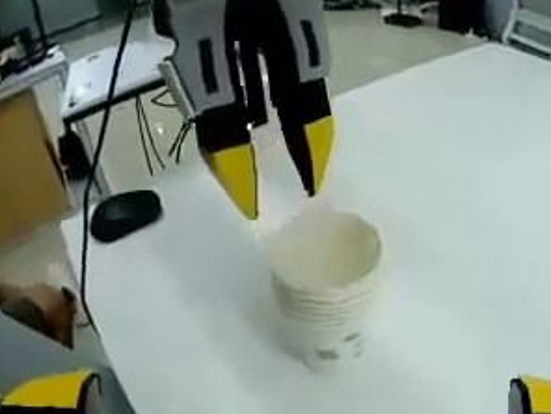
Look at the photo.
**If the gripper were lined up over the black mouse but meant to reach the white paper cup, which way should it shift in the image, right or left?**
Right

**One person says the black mouse is left of the white paper cup in the camera view; another says right. Which word did the correct person use: right or left?**
Left

**To stretch a string straight from the camera to one object, which needs the longer string, the black mouse or the white paper cup?**
The black mouse

**Making a collage where they overlap and the real depth order is kept, which of the white paper cup or the black mouse goes behind?**
The black mouse

